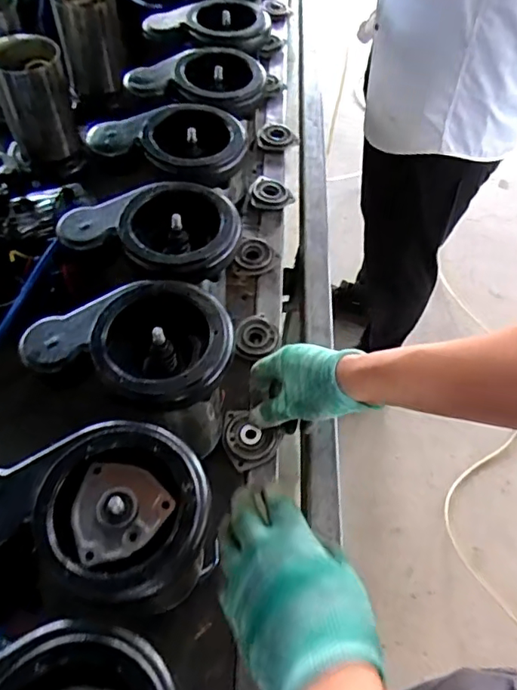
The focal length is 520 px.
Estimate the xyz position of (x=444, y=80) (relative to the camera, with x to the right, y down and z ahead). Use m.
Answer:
(0.287, -0.408, 0.806)

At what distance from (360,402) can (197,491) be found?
7.74 inches

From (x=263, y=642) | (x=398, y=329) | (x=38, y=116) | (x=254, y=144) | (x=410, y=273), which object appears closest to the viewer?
(x=263, y=642)

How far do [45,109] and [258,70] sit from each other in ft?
0.949

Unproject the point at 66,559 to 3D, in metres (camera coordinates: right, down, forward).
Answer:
(-0.122, 0.136, 0.336)

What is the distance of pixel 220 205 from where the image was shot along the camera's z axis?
506 millimetres

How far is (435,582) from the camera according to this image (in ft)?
4.159

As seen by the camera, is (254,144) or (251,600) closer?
(251,600)

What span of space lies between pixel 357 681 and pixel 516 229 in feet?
6.114

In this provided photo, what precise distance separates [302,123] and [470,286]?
1.015 meters

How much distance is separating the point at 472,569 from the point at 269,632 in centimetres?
112.0

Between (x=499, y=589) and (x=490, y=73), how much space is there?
1115mm

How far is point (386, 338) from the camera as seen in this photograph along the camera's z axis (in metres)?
1.418

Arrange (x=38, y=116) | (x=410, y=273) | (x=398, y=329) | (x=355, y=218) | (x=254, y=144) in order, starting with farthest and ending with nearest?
(x=355, y=218)
(x=398, y=329)
(x=410, y=273)
(x=254, y=144)
(x=38, y=116)

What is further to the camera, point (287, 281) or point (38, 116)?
point (287, 281)

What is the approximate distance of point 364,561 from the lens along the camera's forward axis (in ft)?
4.187

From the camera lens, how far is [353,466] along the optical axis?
135.7 centimetres

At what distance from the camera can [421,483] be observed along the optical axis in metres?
1.348

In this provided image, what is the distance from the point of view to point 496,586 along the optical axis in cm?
125.9

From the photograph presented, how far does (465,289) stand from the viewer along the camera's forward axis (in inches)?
65.90

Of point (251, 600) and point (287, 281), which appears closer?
point (251, 600)

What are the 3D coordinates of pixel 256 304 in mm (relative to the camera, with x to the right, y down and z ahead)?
(-2, -52, 669)

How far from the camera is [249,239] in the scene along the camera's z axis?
71.5 centimetres
